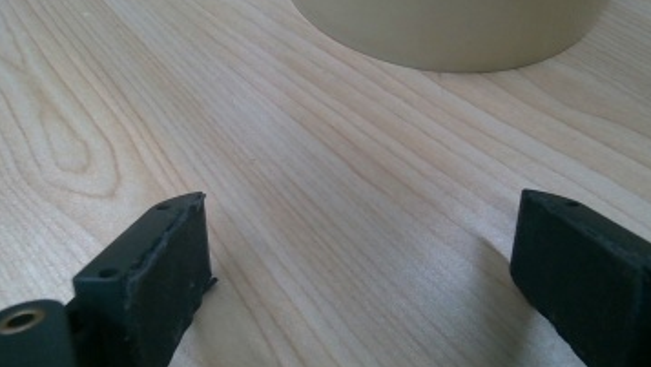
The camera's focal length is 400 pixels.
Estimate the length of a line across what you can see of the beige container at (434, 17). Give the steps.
Real span ≈ 9.9 cm
Edges: (307, 18), (597, 18)
Span in pixels = 597 − 307 = 290 px
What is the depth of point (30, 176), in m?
0.115
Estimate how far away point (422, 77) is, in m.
0.134
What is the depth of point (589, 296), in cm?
6.8
